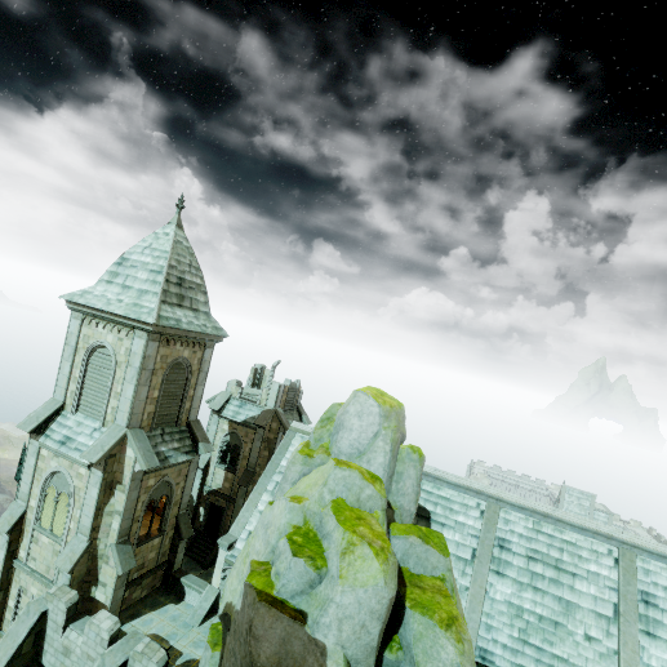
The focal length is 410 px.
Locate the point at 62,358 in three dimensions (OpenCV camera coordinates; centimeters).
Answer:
(-1315, 124, 1934)

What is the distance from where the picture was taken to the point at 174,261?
65.5 feet

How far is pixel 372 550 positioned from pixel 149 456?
1215 centimetres

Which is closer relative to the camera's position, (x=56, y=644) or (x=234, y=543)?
(x=56, y=644)

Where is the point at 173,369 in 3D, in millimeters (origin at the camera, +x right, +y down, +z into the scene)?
(-7918, 1837, 19891)

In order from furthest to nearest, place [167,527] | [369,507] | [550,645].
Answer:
1. [167,527]
2. [550,645]
3. [369,507]

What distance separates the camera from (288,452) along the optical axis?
24472 mm

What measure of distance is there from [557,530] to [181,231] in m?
24.2

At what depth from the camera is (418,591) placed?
1072 cm

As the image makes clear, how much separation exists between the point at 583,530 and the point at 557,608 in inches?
157

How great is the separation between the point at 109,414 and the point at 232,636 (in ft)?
38.7

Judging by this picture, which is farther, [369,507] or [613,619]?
[613,619]

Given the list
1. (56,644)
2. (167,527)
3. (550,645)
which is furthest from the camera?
(167,527)

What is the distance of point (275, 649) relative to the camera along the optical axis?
9.07m

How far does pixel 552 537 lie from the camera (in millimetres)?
20174

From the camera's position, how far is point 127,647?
14.7 meters

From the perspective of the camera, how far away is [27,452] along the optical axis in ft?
60.7

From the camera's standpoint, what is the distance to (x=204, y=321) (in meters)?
21.3

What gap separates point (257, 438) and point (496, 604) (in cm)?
1878

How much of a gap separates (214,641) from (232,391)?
20807 mm

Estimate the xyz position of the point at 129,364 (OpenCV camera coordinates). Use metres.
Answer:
(-9.15, 1.44, 18.00)

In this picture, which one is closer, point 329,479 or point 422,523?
point 329,479

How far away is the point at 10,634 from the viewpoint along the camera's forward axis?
48.6 ft
